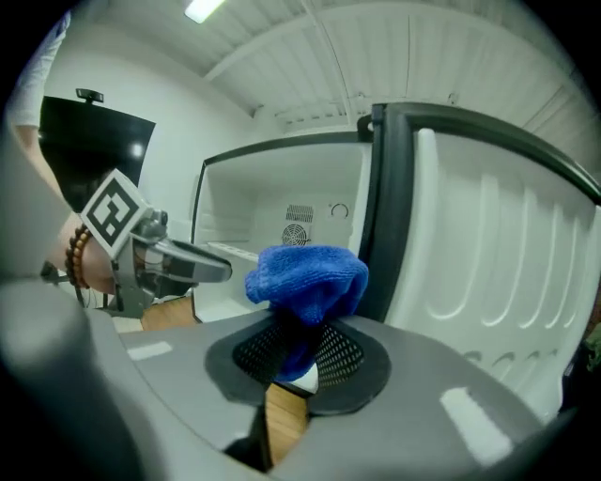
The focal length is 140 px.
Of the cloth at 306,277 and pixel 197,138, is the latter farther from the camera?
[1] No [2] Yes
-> 2
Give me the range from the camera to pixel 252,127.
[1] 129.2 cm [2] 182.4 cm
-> 2
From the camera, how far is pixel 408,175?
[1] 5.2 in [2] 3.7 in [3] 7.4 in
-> 2
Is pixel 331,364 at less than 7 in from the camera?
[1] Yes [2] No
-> 1
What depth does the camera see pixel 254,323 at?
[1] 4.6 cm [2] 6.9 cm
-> 2
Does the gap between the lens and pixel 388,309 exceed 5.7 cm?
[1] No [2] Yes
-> 2
